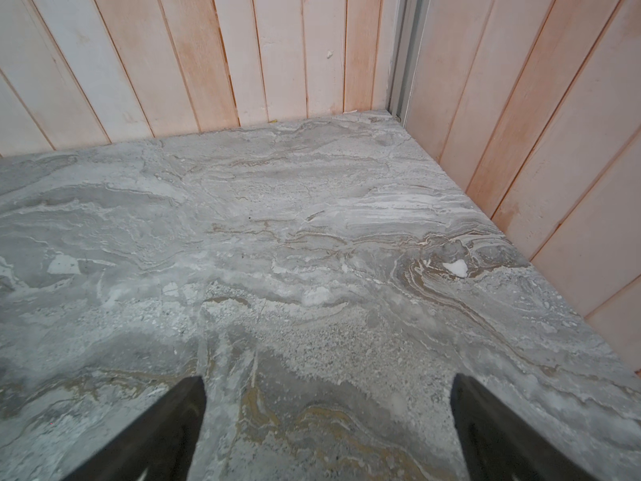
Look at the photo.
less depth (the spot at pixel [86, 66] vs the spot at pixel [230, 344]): spot at pixel [230, 344]
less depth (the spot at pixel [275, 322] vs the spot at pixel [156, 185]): spot at pixel [275, 322]
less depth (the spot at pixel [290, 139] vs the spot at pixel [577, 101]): spot at pixel [577, 101]
